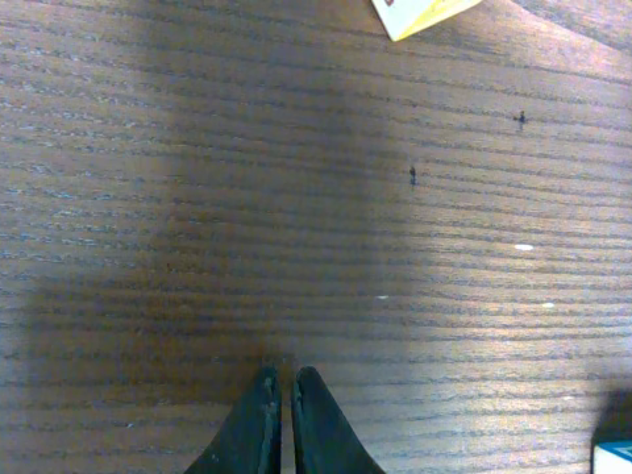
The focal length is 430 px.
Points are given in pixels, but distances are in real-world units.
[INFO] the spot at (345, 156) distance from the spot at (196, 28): 5 cm
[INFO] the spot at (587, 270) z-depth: 13 cm
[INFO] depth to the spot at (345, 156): 11 cm
